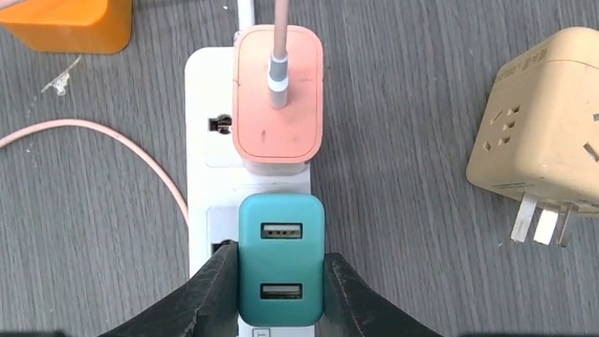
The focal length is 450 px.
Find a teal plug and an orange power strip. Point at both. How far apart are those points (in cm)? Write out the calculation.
Teal plug: pixel (280, 217), depth ≈ 13.4 cm
Orange power strip: pixel (76, 21), depth ≈ 17.6 cm
Gap across the image ≈ 11.1 cm
Depth gap = 17.6 - 13.4 = 4.2 cm
Total distance = sqrt(gap across the image^2 + depth gap^2) = sqrt(11.1^2 + 4.2^2) = 11.9 cm
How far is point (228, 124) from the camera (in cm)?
17.8
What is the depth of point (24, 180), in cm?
20.4
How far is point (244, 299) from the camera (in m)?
0.134
